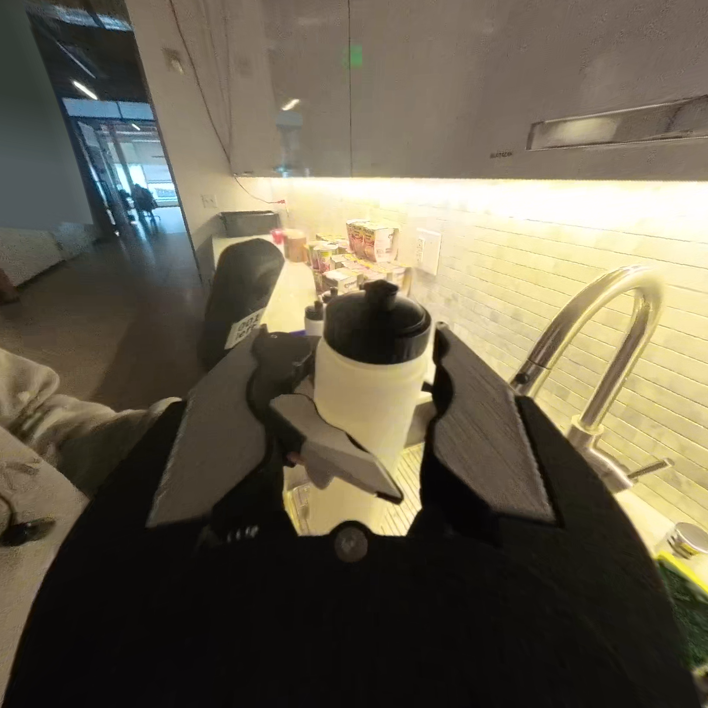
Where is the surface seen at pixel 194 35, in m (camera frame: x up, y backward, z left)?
(2.382, -2.224, 1.194)

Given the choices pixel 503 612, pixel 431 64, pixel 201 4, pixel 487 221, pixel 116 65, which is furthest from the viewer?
pixel 116 65

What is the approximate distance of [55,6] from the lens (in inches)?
89.94

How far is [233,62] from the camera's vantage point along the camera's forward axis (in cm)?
234.4

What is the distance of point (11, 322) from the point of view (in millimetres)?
3147

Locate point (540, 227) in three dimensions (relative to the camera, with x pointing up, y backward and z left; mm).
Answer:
(237, -555, -349)

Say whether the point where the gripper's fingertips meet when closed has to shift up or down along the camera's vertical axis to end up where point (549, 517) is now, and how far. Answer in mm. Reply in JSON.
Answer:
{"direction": "down", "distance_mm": 47}

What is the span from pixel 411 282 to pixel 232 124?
2621 mm

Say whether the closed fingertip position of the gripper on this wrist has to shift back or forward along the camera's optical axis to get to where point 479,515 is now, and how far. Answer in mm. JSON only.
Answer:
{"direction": "back", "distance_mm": 90}

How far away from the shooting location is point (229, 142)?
8.493ft

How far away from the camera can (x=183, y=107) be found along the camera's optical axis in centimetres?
240.1

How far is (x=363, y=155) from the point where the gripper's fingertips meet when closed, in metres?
0.42

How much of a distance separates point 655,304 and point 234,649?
1.635 ft

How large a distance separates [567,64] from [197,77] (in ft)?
10.64

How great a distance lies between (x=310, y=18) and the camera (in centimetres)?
50.4

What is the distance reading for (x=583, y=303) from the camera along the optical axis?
300 mm

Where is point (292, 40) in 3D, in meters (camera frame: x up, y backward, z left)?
(0.618, -0.585, 0.121)

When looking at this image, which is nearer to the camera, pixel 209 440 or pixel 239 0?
pixel 209 440

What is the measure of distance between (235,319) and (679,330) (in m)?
0.57

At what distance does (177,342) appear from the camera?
278.2 centimetres

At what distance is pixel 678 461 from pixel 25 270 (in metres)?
6.49

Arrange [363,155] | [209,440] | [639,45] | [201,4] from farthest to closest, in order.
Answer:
[201,4] > [363,155] > [639,45] > [209,440]

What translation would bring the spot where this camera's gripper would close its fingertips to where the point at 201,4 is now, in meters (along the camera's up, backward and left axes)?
(2.524, -2.006, 1.108)

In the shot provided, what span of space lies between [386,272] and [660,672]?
916mm

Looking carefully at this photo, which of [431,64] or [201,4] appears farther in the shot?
[201,4]

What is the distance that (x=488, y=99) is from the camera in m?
0.24
